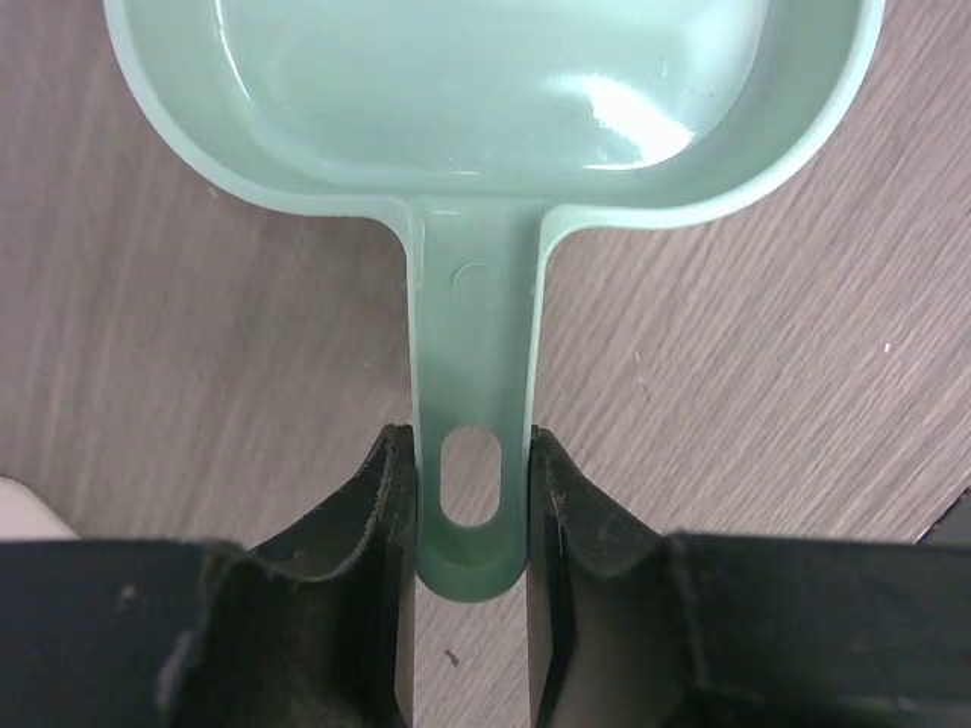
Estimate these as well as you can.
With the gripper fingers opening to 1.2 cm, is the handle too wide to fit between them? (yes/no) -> yes
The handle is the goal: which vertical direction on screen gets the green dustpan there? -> down
